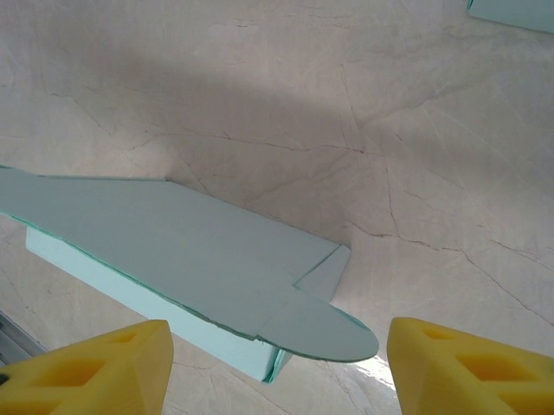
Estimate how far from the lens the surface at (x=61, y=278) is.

around 315 mm

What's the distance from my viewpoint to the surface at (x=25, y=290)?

around 334 mm

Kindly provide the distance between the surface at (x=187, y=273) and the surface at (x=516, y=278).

around 180 mm

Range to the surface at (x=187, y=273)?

around 116 mm

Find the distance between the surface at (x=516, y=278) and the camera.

around 188 mm

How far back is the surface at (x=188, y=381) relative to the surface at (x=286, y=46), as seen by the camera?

around 37 mm

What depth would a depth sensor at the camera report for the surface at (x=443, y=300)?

around 201 mm

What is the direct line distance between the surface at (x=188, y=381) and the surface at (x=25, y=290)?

around 198 mm

